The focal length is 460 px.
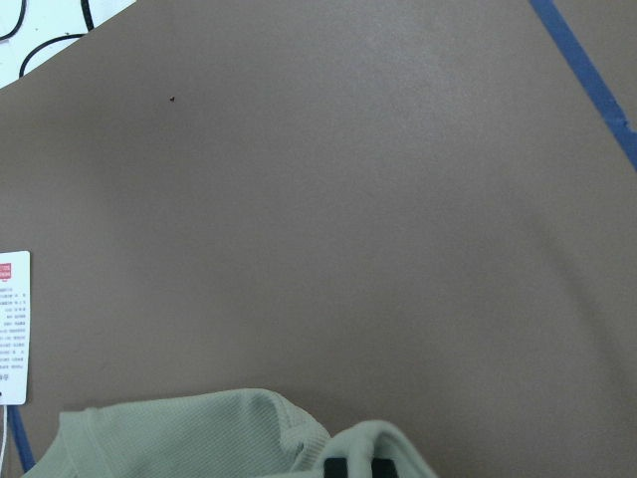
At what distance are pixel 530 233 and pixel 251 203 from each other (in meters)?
0.155

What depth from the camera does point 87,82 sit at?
0.312 m

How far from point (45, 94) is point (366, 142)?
22.9 centimetres

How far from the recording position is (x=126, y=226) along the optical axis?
0.960 feet

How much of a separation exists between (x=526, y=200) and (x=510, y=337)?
2.79 inches

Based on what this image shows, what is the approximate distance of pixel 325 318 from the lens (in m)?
0.257

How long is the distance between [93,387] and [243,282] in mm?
118

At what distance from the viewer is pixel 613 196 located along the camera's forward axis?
0.230 meters

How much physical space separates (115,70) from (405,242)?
22.3 centimetres

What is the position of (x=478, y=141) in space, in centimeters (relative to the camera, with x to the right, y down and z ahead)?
(8.5, -5.2, 24.8)

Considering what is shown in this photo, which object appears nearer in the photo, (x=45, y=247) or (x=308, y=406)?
(x=308, y=406)

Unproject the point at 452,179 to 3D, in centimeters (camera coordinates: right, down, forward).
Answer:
(7.2, -3.1, 24.9)

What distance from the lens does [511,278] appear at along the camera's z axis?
0.237m

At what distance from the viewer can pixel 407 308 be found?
0.247 meters

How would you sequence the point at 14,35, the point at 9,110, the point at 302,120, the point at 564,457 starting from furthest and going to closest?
the point at 14,35
the point at 9,110
the point at 302,120
the point at 564,457

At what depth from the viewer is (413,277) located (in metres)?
0.249

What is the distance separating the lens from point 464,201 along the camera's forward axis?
9.70 inches

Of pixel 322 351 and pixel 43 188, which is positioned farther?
pixel 43 188

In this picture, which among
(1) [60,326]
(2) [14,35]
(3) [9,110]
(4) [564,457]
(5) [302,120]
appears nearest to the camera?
(4) [564,457]

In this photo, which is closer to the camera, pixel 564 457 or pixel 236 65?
pixel 564 457

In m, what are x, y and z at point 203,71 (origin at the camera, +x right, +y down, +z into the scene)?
(-0.074, -0.105, 0.292)

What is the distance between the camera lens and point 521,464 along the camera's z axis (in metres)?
0.226

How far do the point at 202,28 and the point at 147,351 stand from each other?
0.675ft
